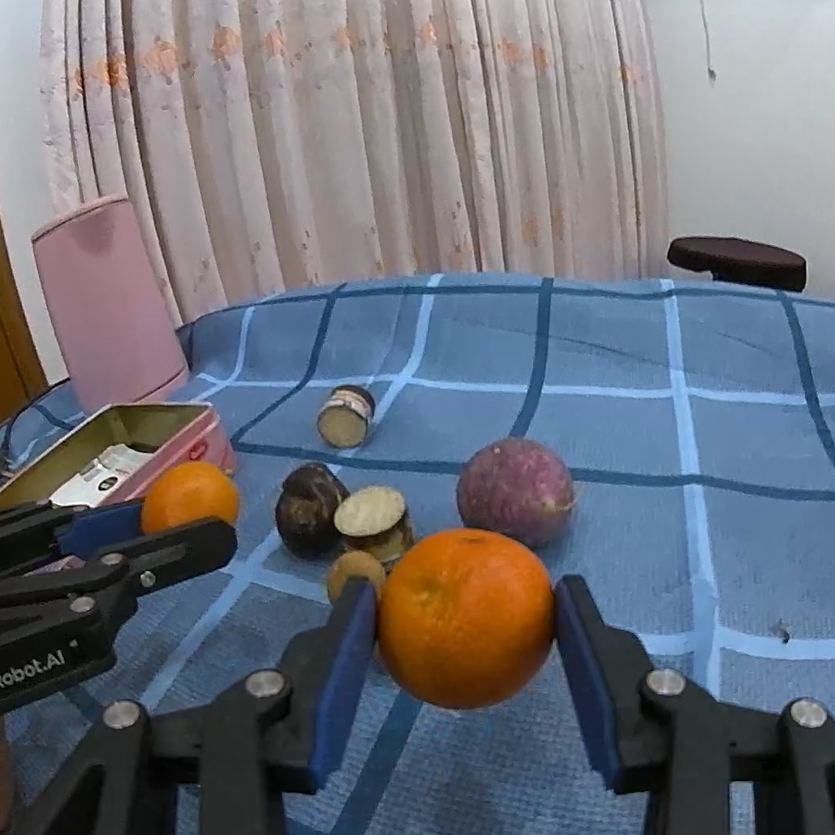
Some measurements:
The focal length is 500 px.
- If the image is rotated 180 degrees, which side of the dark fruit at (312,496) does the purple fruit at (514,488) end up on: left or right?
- left
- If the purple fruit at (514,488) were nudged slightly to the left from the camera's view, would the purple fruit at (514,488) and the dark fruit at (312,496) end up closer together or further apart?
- closer together
